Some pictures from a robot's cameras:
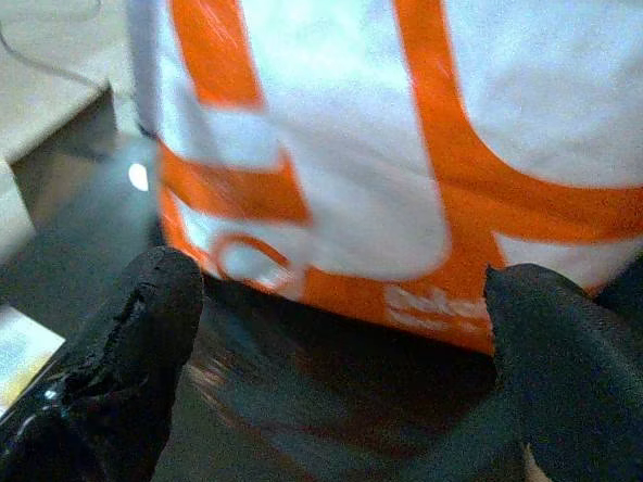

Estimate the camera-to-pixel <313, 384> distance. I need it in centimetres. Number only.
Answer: 26.5
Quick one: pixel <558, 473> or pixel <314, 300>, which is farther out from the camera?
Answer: pixel <314, 300>
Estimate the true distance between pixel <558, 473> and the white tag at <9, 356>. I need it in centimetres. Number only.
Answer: 26.9
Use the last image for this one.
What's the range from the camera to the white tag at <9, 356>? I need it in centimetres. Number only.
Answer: 23.8
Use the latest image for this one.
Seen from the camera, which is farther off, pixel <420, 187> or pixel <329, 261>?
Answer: pixel <329, 261>
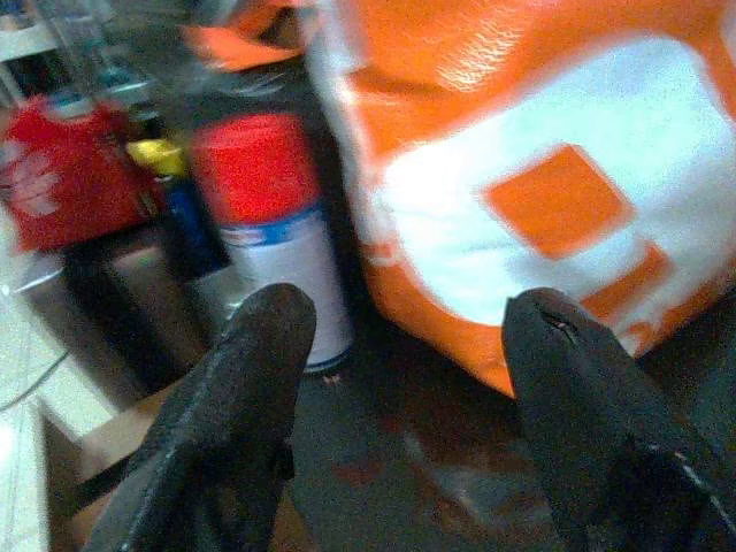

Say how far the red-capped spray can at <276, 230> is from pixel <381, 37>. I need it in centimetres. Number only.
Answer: 12.6
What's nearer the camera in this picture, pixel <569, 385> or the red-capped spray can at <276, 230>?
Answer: pixel <569, 385>
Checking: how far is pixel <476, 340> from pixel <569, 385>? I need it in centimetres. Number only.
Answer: 20.9
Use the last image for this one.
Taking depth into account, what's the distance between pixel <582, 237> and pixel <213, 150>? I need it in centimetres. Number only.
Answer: 20.5
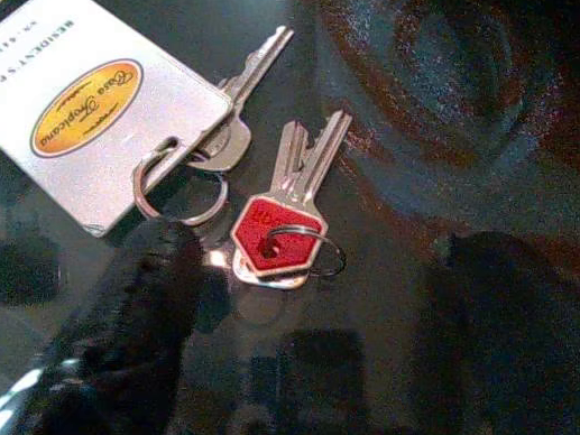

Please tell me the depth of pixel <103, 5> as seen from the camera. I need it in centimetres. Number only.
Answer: 16.9
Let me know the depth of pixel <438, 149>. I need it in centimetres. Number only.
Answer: 14.0
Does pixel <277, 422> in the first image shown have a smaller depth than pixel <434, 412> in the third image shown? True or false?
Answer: False.
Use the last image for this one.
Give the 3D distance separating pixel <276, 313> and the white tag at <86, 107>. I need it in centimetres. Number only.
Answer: 8.6
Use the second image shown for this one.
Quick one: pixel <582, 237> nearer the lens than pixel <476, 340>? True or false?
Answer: True.
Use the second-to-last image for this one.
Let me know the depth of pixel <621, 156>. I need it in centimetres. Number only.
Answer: 21.3
